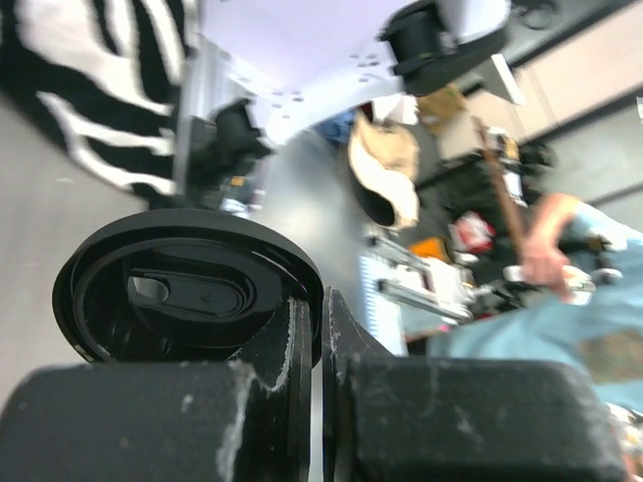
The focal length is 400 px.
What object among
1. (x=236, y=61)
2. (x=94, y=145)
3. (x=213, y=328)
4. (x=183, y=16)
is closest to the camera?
(x=213, y=328)

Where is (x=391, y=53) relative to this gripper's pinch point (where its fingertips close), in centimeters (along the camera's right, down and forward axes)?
(8.7, -25.0, 33.0)

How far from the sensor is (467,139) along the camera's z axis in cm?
425.2

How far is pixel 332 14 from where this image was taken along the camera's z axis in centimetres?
73.1

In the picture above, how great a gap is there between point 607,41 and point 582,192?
4.647 ft

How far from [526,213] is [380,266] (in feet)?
8.23

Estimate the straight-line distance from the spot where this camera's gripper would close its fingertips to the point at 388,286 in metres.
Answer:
0.77

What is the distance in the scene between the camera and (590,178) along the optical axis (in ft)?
12.16

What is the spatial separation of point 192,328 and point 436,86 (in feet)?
1.50

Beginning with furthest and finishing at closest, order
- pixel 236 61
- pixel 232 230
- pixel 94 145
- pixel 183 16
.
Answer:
pixel 236 61
pixel 183 16
pixel 94 145
pixel 232 230

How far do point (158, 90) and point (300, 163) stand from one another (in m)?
0.40

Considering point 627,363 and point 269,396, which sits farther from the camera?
point 627,363

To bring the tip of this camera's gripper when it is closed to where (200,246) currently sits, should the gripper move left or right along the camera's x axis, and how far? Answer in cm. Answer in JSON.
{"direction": "left", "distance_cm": 3.3}

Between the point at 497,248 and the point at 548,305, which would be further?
the point at 497,248

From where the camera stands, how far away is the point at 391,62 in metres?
0.48

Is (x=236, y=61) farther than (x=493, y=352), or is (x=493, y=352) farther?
(x=493, y=352)

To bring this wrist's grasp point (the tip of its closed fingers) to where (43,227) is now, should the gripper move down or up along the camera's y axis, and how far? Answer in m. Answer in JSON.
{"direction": "up", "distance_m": 0.035}

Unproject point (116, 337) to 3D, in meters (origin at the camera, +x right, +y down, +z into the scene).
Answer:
(-0.076, 0.035, 0.145)

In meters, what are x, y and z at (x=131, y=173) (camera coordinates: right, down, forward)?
(-0.252, -0.092, 0.516)

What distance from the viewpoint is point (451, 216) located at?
4.11 m

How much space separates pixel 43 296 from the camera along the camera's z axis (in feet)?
1.32

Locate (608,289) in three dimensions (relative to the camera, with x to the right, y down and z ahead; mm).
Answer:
(645, 105, 880)

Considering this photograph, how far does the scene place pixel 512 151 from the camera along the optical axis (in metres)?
3.01

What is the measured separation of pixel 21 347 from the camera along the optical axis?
1.226ft

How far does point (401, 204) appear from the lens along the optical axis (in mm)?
958

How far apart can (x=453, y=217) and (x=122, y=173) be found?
394.2 centimetres

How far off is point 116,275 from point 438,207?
417.0cm
